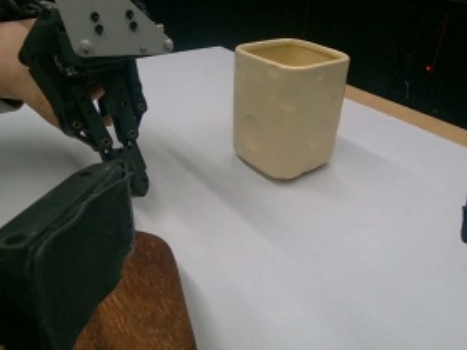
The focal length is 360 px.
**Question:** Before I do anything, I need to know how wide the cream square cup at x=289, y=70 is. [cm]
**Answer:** 9.5 centimetres

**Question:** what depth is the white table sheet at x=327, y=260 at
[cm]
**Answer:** 25.6 centimetres

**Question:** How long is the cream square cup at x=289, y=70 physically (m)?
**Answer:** 0.137 metres

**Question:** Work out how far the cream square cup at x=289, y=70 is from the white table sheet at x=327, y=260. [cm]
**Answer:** 14.3 centimetres

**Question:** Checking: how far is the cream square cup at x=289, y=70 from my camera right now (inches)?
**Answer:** 10.9 inches

